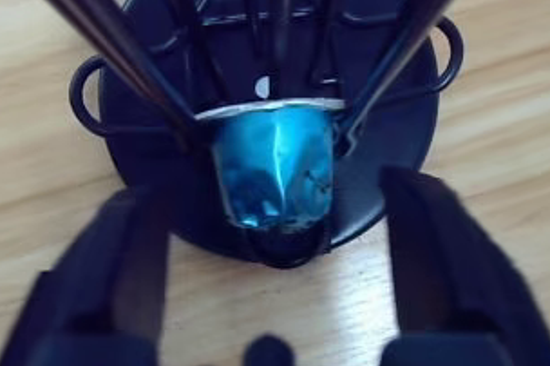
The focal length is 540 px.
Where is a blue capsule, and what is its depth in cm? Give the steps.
Position in the image: (270, 173)
Endpoints: (269, 102), (269, 231)
Span in pixels = 231 - 102 = 129 px
True span ≈ 3.3 cm
Depth = focal length · true span / span in pixels = 540 · 3.3 / 129 = 13.8 cm
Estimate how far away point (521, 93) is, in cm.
17.9
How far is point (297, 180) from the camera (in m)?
0.134
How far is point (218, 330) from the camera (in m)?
0.178
